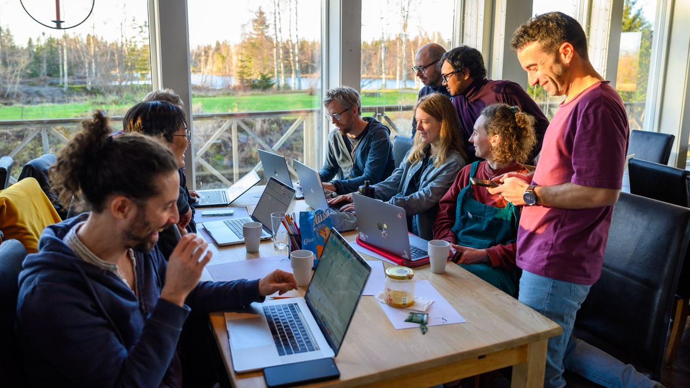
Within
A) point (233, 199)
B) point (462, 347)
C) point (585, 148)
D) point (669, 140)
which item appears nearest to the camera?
point (462, 347)

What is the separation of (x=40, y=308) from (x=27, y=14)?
8.31ft

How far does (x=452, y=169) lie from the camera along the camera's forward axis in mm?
2439

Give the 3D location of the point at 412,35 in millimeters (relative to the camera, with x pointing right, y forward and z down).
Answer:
(517, 3859, -1224)

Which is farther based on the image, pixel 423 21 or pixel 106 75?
pixel 423 21

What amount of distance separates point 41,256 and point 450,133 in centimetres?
193

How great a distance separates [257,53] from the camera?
11.5 ft

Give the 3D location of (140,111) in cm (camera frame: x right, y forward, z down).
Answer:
(-76, 186, -31)

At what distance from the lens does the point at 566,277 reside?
5.19 ft

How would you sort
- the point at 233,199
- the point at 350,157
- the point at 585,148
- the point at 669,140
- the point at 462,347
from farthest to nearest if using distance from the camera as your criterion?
the point at 669,140, the point at 350,157, the point at 233,199, the point at 585,148, the point at 462,347

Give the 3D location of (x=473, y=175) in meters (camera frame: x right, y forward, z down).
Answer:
(0.57, 2.22, -0.08)

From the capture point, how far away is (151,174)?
1077 mm

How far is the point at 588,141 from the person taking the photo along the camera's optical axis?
149 centimetres

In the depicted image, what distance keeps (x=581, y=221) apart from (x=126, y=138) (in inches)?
51.9

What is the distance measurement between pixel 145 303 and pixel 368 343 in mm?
567

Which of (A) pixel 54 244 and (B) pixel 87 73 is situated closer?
(A) pixel 54 244

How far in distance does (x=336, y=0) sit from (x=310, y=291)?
2727 mm

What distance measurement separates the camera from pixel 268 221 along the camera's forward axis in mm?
2254

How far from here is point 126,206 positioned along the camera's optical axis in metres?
1.07

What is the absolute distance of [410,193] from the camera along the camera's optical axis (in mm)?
2721

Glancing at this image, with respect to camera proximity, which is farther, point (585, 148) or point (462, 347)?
point (585, 148)

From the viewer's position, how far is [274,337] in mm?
1273

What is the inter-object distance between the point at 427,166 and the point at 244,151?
1.60 meters
